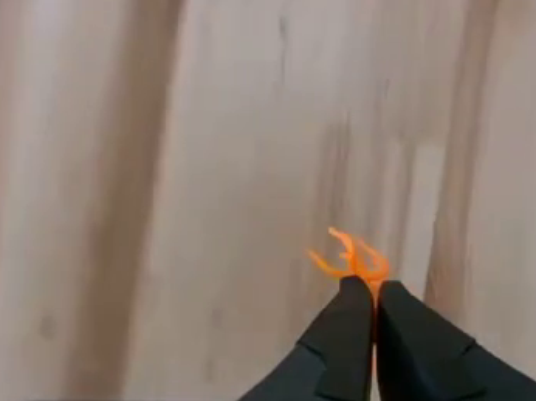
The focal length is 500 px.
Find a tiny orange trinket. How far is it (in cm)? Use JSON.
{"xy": [350, 256], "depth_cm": 16.2}
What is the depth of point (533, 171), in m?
0.170
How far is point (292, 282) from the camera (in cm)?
15.9
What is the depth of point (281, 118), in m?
0.159
